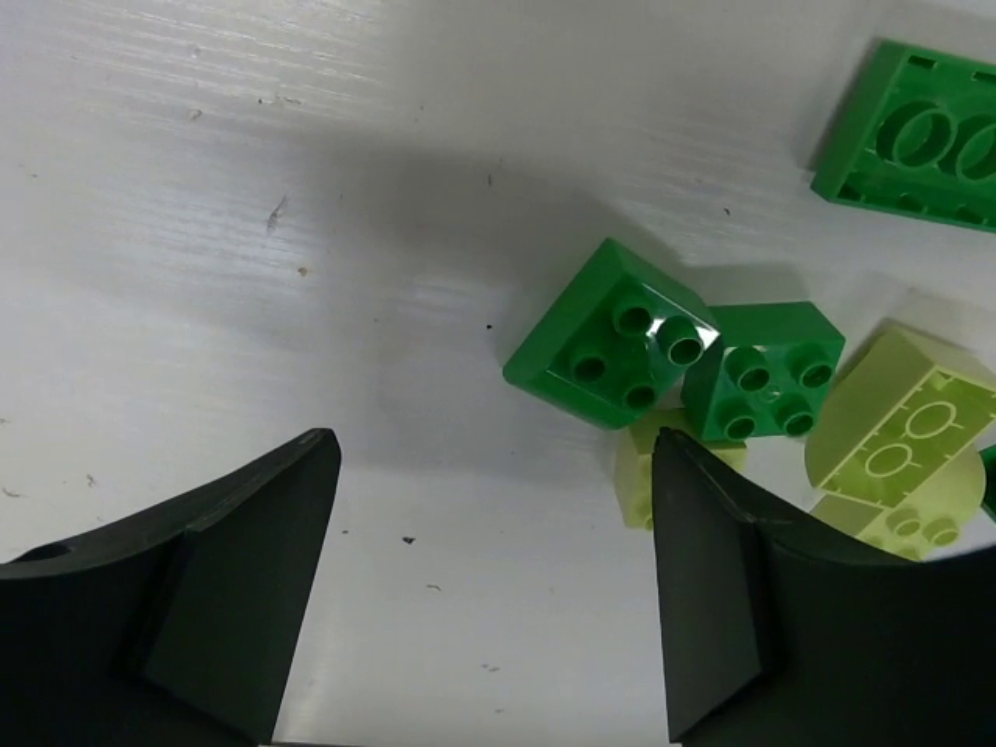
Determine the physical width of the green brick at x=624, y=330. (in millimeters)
35 millimeters.

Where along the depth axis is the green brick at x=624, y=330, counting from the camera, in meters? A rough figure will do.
0.14 meters.

